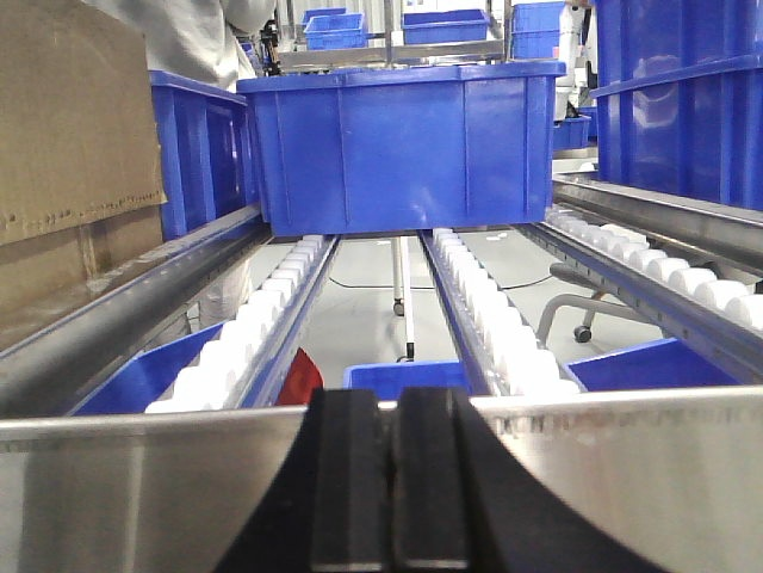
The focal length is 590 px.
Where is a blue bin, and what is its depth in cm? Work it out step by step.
Position in the image: (390, 149)
Endpoints: (261, 158), (551, 140)
Size in pixels = √((551 - 261)² + (158 - 140)²) = 291 px
Real size ≈ 33.0 cm
Depth = focal length × real size / size in pixels = 590 × 33.0 / 291 = 66.9 cm
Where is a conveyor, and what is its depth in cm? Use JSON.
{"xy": [134, 492], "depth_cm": 18.5}
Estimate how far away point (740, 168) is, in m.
0.645
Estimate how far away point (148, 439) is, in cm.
18.8
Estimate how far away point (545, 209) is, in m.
0.677
